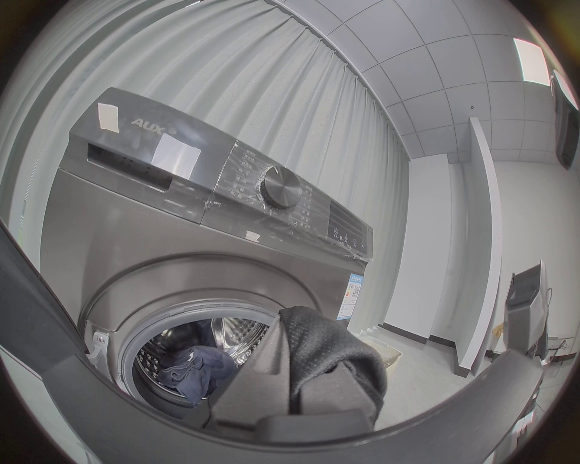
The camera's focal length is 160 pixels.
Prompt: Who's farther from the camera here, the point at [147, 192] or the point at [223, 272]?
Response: the point at [223, 272]

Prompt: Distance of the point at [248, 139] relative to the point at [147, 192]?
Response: 746 millimeters

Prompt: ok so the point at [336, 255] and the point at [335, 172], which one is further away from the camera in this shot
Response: the point at [335, 172]

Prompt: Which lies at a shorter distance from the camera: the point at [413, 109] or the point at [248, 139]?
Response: the point at [248, 139]

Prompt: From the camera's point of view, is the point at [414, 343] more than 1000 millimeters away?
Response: yes

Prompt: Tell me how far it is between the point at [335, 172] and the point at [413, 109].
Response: 1887 millimeters

